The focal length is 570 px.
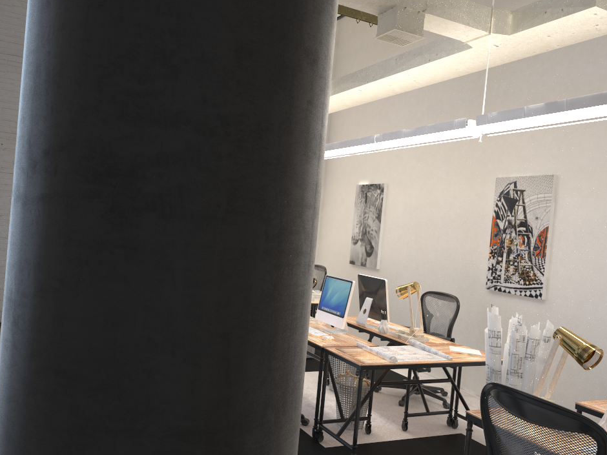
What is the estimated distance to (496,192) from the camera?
6015 mm

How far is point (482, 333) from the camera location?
6.09 m

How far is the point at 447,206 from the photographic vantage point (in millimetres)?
6754

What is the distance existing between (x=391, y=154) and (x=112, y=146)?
7.29 meters

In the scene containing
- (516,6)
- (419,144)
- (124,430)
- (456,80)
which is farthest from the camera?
(456,80)

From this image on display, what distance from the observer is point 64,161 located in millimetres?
804

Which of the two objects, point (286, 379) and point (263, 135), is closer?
point (263, 135)

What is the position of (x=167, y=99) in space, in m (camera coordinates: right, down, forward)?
(-0.19, -0.18, 0.79)

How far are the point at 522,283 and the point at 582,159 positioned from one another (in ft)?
4.25

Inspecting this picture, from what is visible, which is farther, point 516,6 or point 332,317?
point 516,6

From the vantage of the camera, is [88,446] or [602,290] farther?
[602,290]

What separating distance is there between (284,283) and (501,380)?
3616mm

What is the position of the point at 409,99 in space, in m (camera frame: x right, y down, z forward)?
(1.41, -1.69, 7.61)

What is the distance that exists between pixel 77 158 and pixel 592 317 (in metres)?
5.11

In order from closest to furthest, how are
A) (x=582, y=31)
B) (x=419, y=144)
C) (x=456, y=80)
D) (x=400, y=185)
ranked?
(x=582, y=31) < (x=419, y=144) < (x=456, y=80) < (x=400, y=185)

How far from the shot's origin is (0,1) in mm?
7334

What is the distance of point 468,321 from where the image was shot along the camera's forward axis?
6289 mm

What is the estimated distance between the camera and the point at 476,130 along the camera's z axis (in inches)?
166

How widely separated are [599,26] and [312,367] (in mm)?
4522

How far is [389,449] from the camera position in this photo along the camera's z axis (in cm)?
431

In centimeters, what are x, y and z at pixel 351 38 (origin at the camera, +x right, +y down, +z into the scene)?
(76, -300, 912)

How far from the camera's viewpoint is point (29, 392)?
32.2 inches

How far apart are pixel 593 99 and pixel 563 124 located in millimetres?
313
